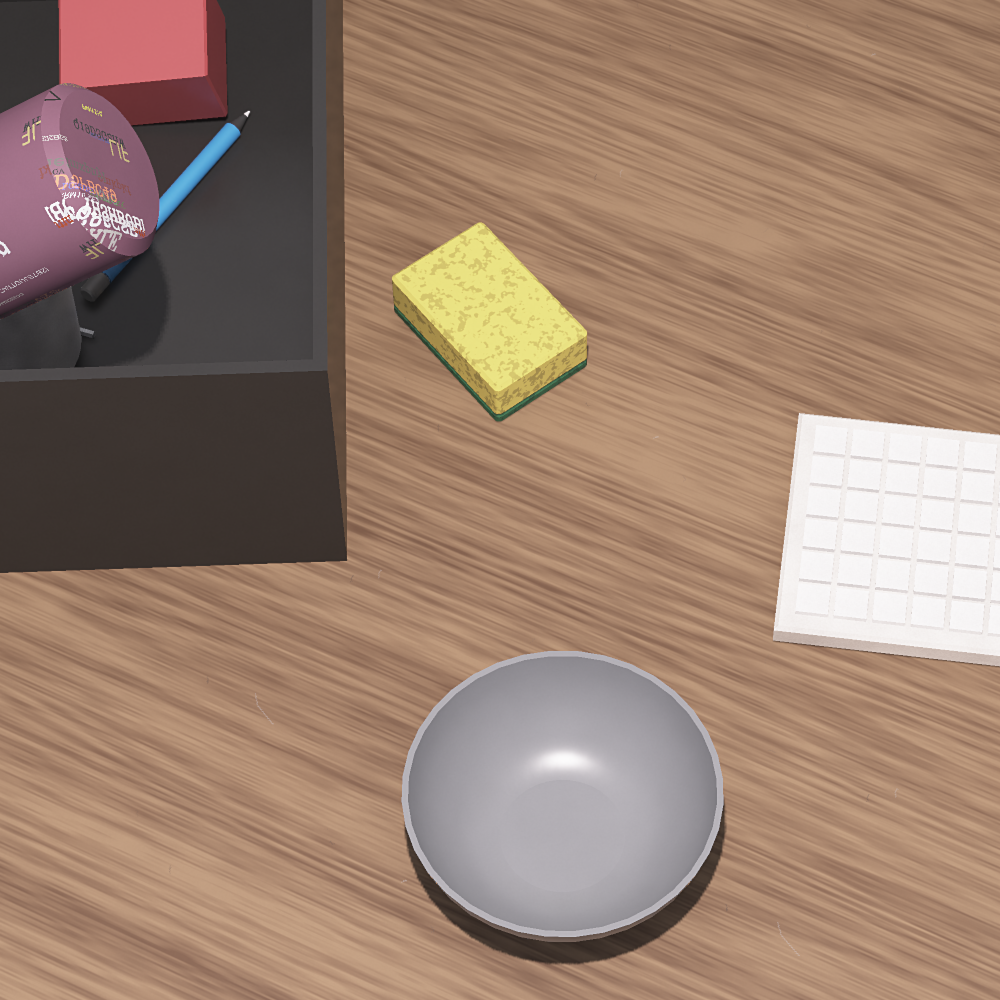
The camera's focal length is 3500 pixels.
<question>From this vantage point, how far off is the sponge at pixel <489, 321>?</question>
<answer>Looks like 181 cm.</answer>
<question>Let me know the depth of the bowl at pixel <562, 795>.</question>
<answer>It's about 169 cm away.</answer>
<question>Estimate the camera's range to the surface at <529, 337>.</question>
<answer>It's 180 cm away.</answer>
